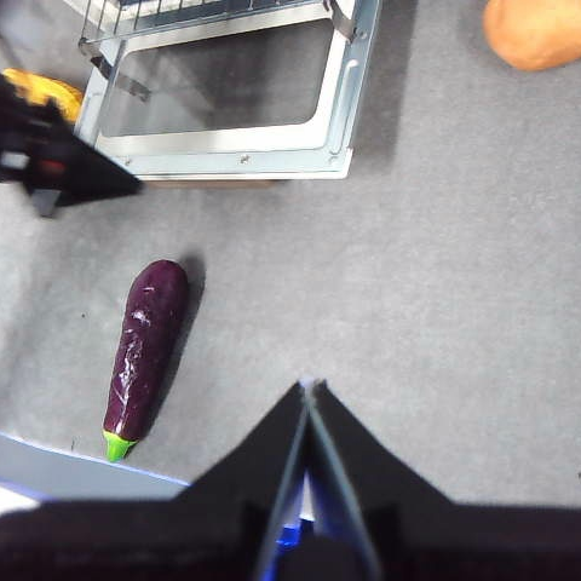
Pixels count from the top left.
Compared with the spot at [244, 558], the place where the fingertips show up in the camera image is higher.
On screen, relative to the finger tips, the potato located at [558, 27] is higher.
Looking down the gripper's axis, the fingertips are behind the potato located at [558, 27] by 24.4 cm.
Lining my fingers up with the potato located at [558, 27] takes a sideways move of 14.6 cm right.
